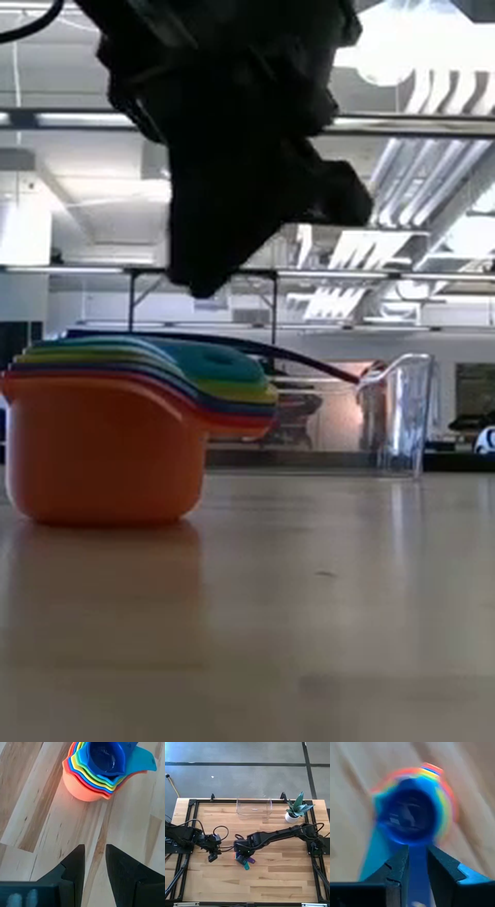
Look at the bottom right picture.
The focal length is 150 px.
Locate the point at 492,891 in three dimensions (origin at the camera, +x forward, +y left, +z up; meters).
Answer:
(0.040, -0.021, -0.017)

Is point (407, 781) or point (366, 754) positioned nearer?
point (407, 781)

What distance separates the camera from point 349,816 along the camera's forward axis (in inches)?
8.80

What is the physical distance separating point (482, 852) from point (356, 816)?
0.593ft

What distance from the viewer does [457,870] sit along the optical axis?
0.224ft

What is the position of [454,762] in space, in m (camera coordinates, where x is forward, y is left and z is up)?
(0.193, -0.052, 0.078)

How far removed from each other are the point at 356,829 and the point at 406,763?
0.120m

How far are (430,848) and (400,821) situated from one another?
5.6 centimetres

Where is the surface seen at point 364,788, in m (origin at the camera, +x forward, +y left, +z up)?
(0.216, 0.070, 0.052)

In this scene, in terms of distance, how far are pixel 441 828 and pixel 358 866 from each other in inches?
6.08

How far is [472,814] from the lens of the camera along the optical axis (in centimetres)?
19.5

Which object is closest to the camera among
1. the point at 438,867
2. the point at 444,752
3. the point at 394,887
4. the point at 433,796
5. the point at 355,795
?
the point at 394,887

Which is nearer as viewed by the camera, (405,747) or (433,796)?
(433,796)

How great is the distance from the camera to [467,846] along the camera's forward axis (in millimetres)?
200

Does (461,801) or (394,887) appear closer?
(394,887)

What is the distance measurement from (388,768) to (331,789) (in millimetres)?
96

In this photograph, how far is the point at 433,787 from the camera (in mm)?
130

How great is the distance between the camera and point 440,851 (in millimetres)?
92

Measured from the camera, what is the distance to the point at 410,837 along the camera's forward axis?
144 mm

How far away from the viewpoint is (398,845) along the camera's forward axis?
0.462 feet

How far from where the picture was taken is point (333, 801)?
0.226 metres

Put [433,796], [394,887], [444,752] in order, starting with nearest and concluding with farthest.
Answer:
[394,887]
[433,796]
[444,752]
